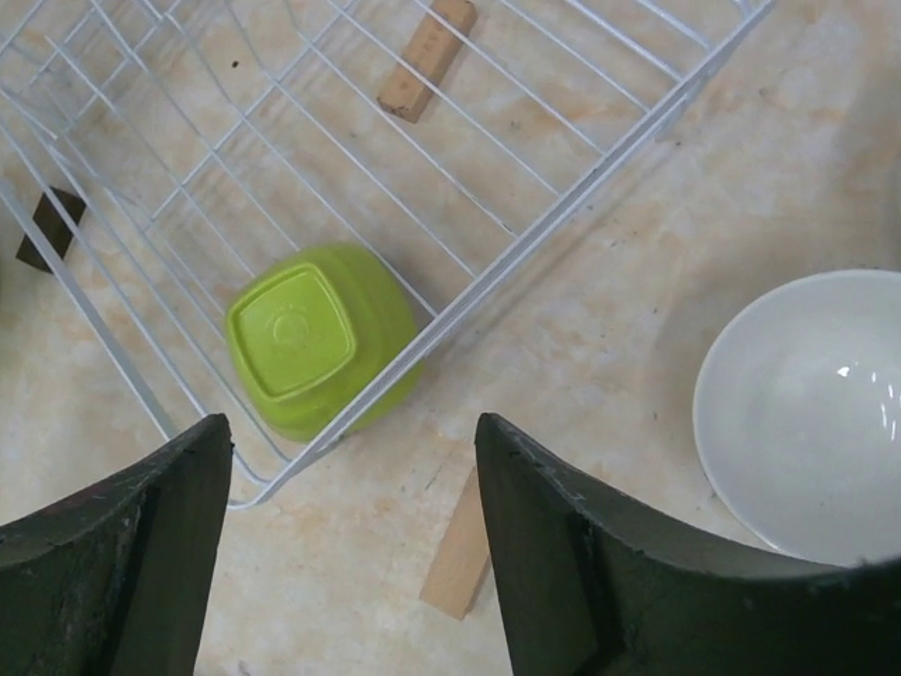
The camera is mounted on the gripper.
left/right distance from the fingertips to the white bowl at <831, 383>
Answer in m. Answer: 0.222 m right.
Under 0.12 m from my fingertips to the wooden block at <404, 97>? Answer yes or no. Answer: No.
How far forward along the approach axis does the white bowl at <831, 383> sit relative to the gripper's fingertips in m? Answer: 0.087 m.
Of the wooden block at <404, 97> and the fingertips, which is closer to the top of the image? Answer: The wooden block at <404, 97>.
